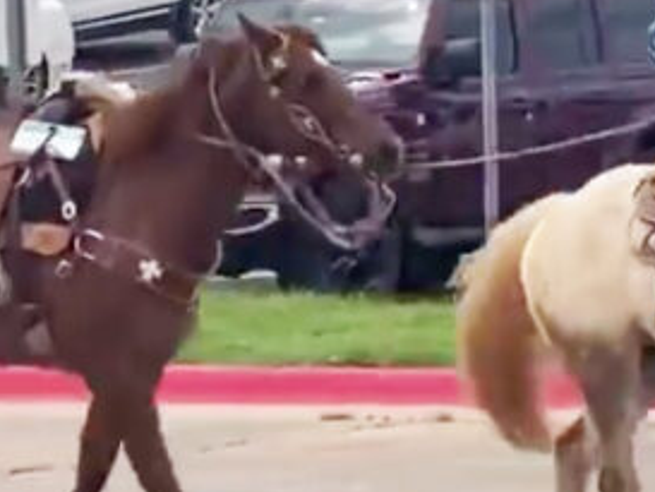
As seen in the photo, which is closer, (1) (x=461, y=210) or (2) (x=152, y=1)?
(1) (x=461, y=210)

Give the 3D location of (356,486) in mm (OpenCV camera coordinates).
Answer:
(114, 949, 14108)

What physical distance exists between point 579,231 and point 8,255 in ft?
5.98

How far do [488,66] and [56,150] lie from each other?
28.0 ft

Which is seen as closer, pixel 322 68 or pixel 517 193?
pixel 322 68

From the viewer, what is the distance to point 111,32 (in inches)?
1409

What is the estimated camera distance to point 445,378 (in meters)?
16.2

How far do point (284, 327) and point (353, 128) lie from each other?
6.81 m

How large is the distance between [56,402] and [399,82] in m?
4.20

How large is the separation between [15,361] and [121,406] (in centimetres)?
58

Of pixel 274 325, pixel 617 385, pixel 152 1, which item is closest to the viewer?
pixel 617 385

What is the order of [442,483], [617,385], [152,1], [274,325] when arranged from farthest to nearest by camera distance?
[152,1] > [274,325] > [442,483] > [617,385]

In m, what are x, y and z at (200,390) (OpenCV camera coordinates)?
(-0.59, 0.66, 16.50)

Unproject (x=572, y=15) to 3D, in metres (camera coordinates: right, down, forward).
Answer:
(1.46, -1.37, 21.17)

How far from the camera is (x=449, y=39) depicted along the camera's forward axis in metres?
20.6

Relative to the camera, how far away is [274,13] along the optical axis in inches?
836

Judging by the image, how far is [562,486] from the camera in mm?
11413

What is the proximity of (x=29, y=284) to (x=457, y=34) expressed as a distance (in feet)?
31.3

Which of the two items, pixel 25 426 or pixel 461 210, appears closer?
pixel 25 426

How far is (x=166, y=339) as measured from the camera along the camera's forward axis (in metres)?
11.2

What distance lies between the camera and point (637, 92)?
21.0 meters

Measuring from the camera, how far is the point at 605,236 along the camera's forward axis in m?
11.0

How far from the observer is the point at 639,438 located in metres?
15.3
